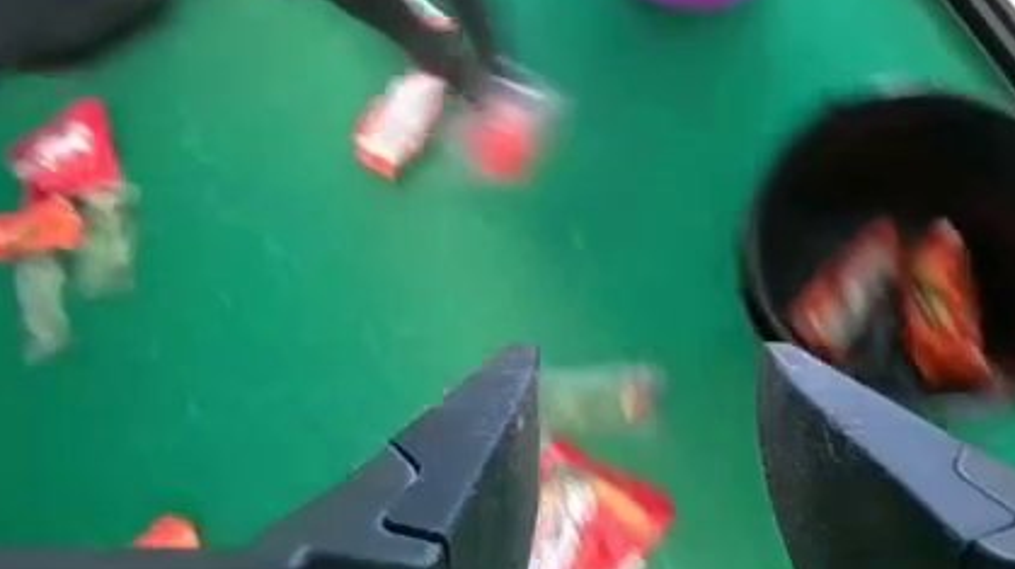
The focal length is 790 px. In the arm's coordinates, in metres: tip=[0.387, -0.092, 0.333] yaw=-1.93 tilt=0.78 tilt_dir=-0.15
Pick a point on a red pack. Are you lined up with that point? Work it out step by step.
Red pack: pixel (606, 516)
Going straight down, the gripper lands at: (747, 530)
Offset right in the picture ≈ -0.072 m
Offset up in the picture ≈ 0.006 m
Picture right, in the arm's axes = (cos(yaw), sin(yaw)) = (cos(-1.93), sin(-1.93)) = (-0.352, -0.936)
Picture up, in the arm's axes = (-sin(yaw), cos(yaw)) = (0.936, -0.352)
Move = offset right × picture right + offset up × picture up = -0.072 × (-0.352, -0.936) + 0.006 × (0.936, -0.352) = (0.031, 0.065) m
New position = tip + move = (0.387, -0.092) + (0.031, 0.065) = (0.418, -0.027) m
Length of the move = √(0.031² + 0.065²) = 0.072 m
Lined up (within 0.02 m)? 0.072 ≥ 0.02, so no
